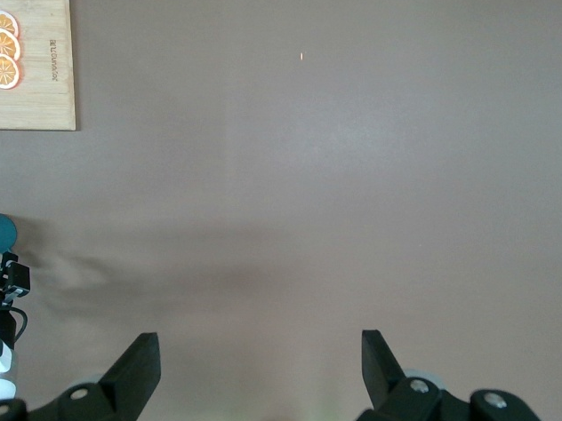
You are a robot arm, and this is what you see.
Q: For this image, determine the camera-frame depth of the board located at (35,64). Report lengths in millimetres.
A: 615 mm
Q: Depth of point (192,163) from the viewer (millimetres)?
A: 642 mm
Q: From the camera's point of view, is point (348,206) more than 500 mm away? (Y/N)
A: Y
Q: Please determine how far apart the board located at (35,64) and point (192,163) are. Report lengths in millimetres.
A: 327 mm
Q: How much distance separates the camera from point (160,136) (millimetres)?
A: 637 mm
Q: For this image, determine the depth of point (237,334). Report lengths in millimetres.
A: 675 mm
